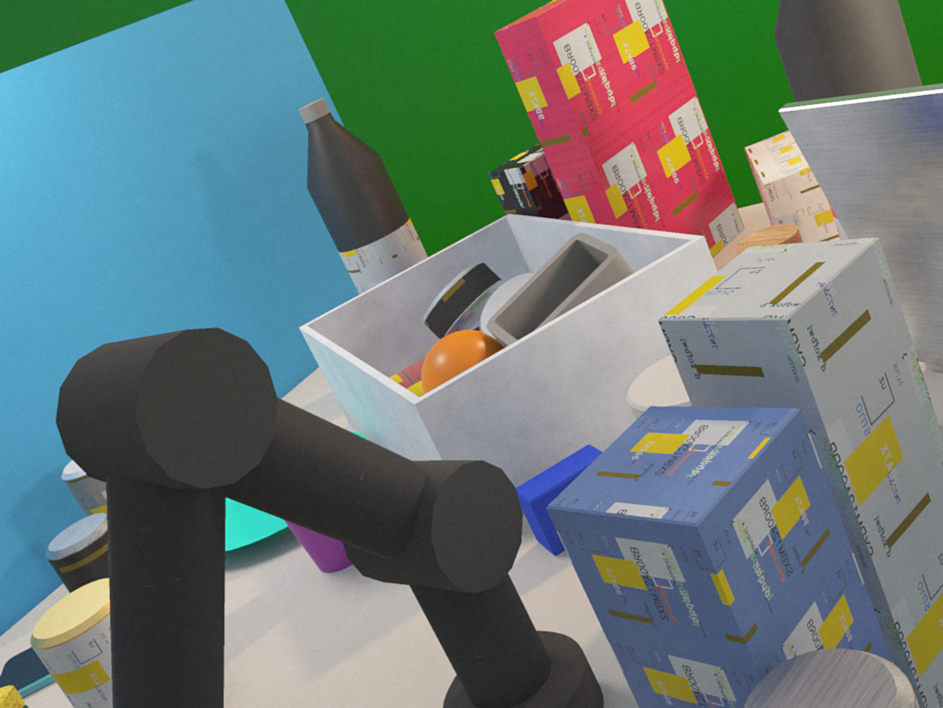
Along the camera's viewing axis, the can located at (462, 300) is 1028 millimeters out.
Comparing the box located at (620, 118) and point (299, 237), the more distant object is point (299, 237).
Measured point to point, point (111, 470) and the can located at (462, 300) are 617 millimeters apart.
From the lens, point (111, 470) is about 434 millimeters away.
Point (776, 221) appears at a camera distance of 969 millimeters.
